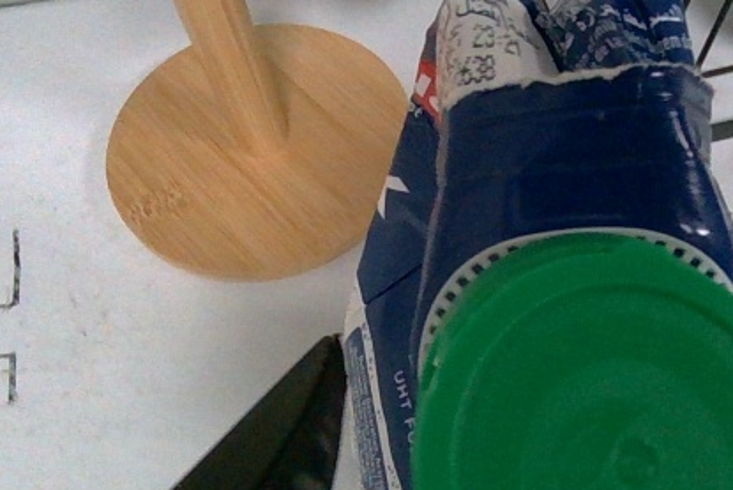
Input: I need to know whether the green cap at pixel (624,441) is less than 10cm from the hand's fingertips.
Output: yes
